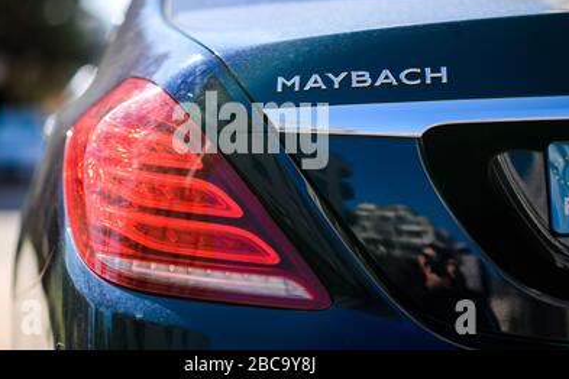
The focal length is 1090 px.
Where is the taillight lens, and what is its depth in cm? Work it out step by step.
Location: (174, 209)
Edge pixels: (73, 128), (325, 307)
Size in the image = sqrt((325 - 73)**2 + (307 - 128)**2) = 309 px
True size ~ 37.0 cm
Distance = focal length * true size / size in the image = 1090 * 37.0 / 309 = 130.5 cm
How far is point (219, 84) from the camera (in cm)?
132.2
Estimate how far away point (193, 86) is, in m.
1.331
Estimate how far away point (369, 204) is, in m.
1.286
